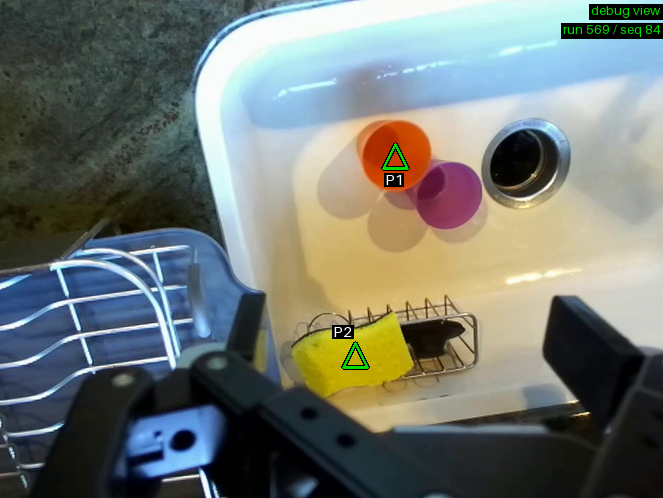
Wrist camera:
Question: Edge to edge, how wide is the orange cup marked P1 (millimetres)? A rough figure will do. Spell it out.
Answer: seventy-seven millimetres

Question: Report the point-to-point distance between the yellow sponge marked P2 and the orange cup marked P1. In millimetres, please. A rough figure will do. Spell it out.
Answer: two hundred twenty-seven millimetres

